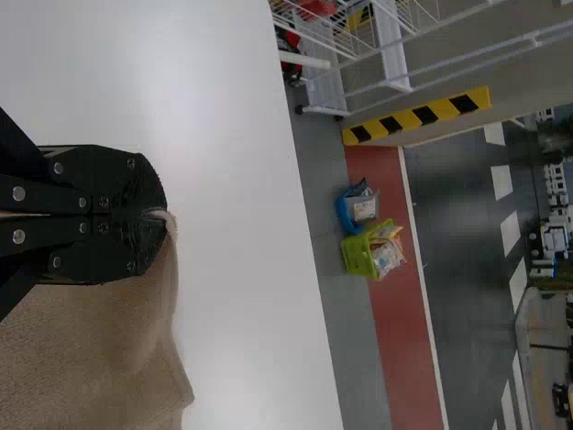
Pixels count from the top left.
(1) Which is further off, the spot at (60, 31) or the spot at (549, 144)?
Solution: The spot at (549, 144).
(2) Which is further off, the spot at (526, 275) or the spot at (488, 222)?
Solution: The spot at (526, 275).
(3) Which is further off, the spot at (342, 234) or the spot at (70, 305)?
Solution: The spot at (342, 234).
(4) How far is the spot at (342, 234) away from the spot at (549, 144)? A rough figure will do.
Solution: 13.0 m.
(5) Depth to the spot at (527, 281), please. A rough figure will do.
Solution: 7.2 m.
